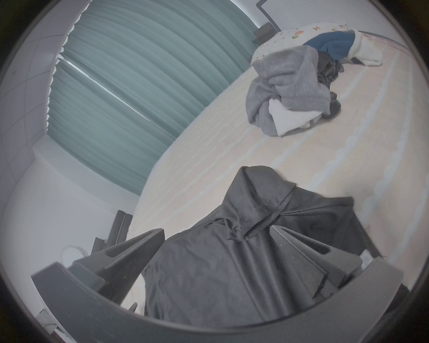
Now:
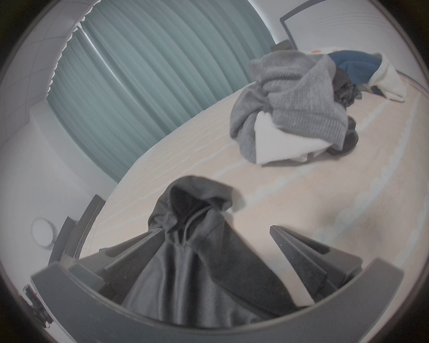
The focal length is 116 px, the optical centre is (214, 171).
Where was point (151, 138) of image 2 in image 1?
[161, 145]
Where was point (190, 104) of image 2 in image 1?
[191, 105]
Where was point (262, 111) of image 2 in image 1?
[271, 98]
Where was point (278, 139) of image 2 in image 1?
[288, 116]
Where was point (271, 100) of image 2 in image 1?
[280, 92]
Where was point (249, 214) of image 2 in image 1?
[283, 167]
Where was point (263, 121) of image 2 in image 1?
[275, 106]
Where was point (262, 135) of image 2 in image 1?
[277, 116]
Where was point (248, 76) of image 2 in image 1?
[240, 66]
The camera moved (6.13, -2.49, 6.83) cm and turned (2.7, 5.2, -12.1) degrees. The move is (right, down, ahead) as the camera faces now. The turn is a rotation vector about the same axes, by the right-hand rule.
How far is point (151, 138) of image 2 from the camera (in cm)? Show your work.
Same point in image 1: (161, 145)
Lens distortion: too large to triangulate
Depth ≈ 143.7 cm
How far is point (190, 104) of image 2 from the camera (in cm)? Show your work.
Same point in image 1: (191, 105)
Lens distortion: too large to triangulate
Depth ≈ 118.9 cm
